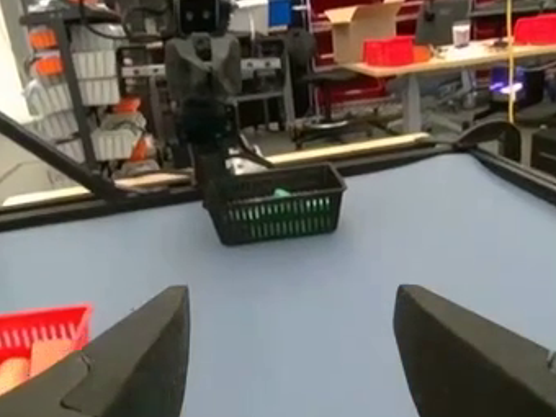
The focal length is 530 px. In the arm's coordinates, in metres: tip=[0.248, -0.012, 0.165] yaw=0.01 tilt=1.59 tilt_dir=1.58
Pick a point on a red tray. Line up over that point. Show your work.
Red tray: pixel (0, 336)
Where the gripper would land: below the image
Error right in the image ≈ -0.200 m
Error up in the image ≈ 0.225 m
Image right, in the arm's axes = (cos(yaw), sin(yaw)) = (cos(0.01), sin(0.01)) = (1.000, 0.010)
Image up, in the arm's axes = (-sin(yaw), cos(yaw)) = (-0.010, 1.000)
Move = error right * image right + error up * image up = -0.200 * (1.000, 0.010) + 0.225 * (-0.010, 1.000) = (-0.202, 0.223) m
Target = tip + move = (0.248, -0.012) + (-0.202, 0.223) = (0.046, 0.211) m
Distance to move = sqrt((-0.202)^2 + 0.223^2) = 0.301 m
Already lined up (within 0.02 m)? 0.301 >= 0.02, so no
